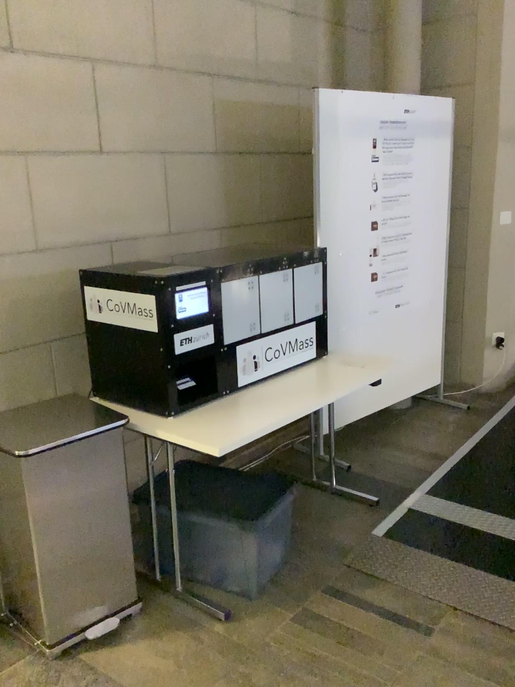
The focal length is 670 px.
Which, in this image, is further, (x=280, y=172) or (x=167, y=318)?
(x=280, y=172)

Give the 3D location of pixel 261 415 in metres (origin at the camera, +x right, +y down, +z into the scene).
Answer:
(0.02, 0.26, 2.42)

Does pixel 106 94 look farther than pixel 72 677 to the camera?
Yes

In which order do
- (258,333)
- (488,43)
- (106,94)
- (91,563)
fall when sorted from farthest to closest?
(488,43) → (106,94) → (258,333) → (91,563)

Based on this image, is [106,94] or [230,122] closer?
[106,94]

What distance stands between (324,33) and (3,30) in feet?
7.51

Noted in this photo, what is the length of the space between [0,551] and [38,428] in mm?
522

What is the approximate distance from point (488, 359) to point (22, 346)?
3.16 m

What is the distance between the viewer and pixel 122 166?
125 inches

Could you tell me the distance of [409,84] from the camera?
13.3ft

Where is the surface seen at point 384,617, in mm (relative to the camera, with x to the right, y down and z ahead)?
(454, 979, 2370)

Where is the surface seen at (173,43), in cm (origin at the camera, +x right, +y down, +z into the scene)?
(-41, -146, 332)

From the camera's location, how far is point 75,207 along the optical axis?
118 inches

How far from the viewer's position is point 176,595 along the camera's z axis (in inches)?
101

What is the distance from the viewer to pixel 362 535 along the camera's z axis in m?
2.90

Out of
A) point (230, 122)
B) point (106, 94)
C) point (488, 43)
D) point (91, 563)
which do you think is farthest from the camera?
point (488, 43)

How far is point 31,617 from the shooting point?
241 cm

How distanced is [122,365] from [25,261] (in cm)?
70

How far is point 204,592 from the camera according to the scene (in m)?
2.58

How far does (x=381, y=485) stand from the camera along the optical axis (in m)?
3.36

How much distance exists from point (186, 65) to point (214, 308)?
1.53m

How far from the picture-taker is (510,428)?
384 cm

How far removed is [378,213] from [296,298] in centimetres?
107
